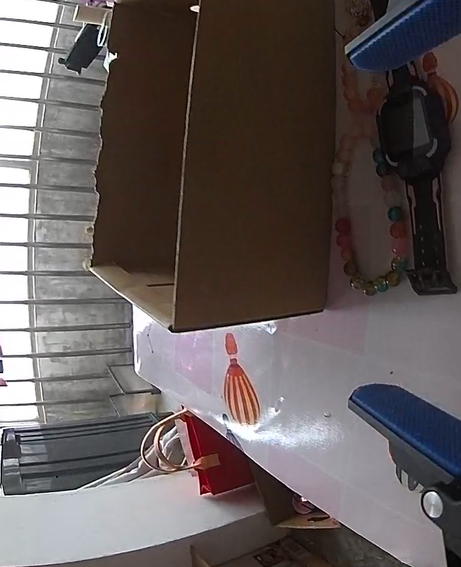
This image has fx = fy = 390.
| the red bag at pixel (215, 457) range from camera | 100.2 centimetres |
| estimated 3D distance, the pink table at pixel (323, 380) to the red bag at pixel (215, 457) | 83.9 centimetres |
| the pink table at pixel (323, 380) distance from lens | 27.7 centimetres |
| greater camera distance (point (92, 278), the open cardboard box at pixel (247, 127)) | point (92, 278) |
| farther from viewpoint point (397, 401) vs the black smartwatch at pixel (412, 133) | the black smartwatch at pixel (412, 133) |
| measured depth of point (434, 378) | 19.8 centimetres |
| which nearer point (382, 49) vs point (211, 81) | point (382, 49) |
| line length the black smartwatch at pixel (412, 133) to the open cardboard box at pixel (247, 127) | 9.3 centimetres |
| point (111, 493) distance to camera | 98.8 centimetres |
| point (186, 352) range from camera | 46.9 centimetres |
